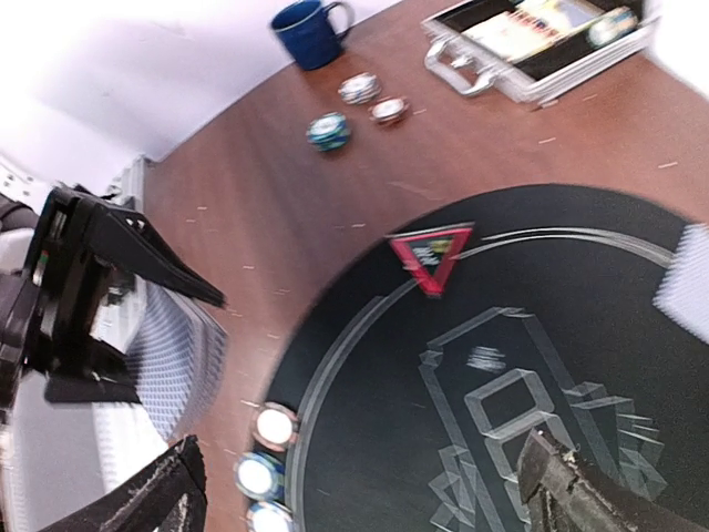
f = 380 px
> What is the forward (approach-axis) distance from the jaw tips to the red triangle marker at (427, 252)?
about 22.6 cm
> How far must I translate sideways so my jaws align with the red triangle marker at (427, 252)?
5.3 cm right
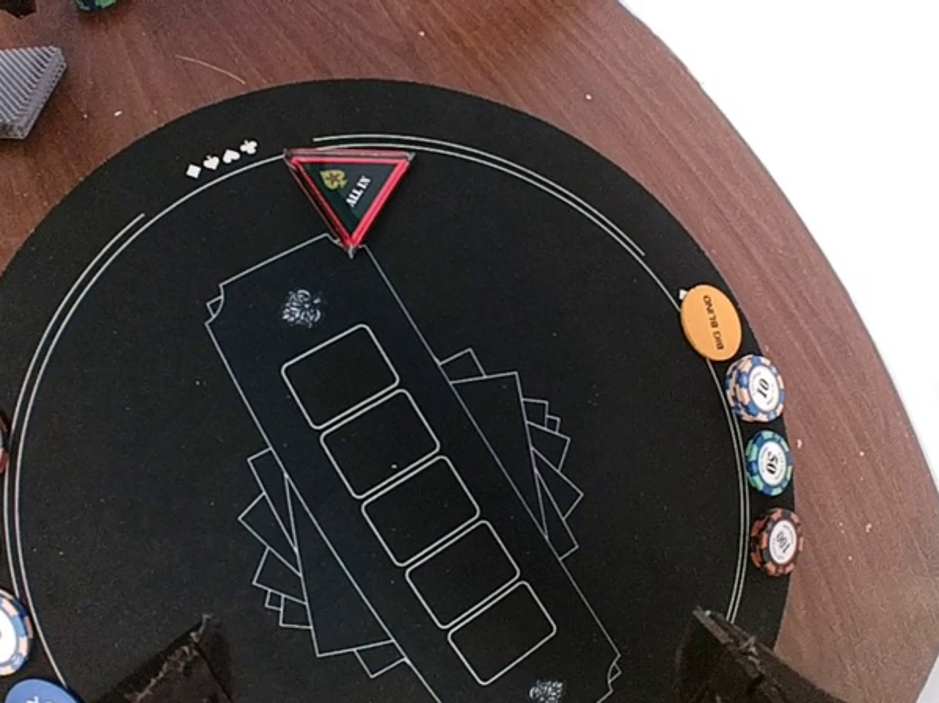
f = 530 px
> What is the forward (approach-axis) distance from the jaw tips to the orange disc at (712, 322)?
about 22.6 cm
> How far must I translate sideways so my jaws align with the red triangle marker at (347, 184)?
5.6 cm left
